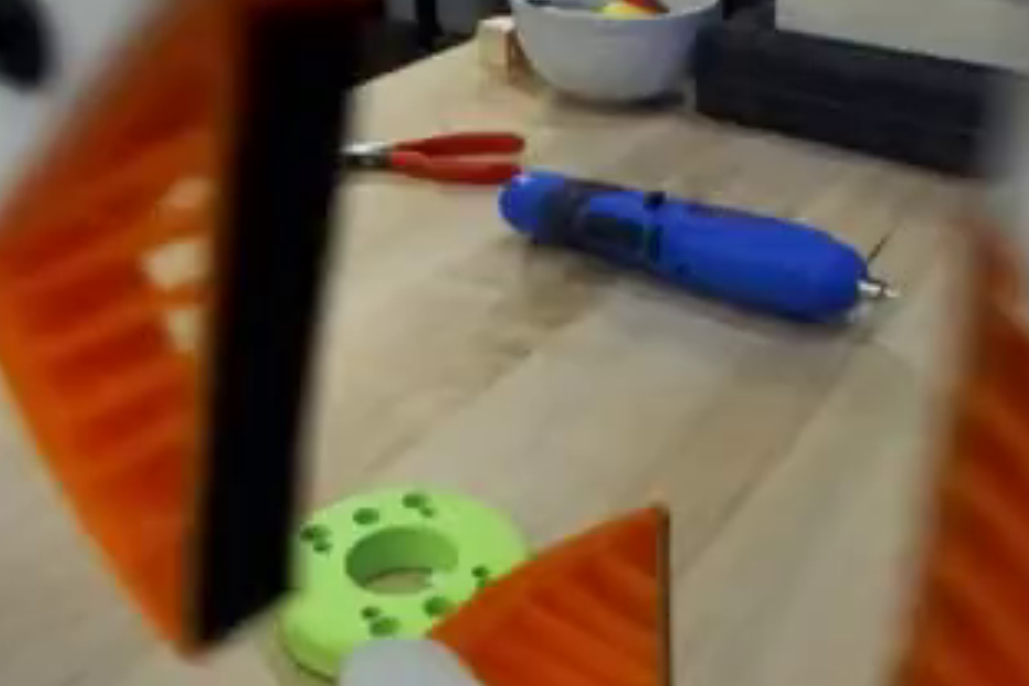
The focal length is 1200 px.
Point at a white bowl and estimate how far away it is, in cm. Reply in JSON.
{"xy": [615, 24], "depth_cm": 80.2}
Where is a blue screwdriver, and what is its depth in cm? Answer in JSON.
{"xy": [687, 242], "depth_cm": 60.6}
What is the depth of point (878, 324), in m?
0.612
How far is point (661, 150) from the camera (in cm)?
80.1
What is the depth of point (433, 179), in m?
0.741
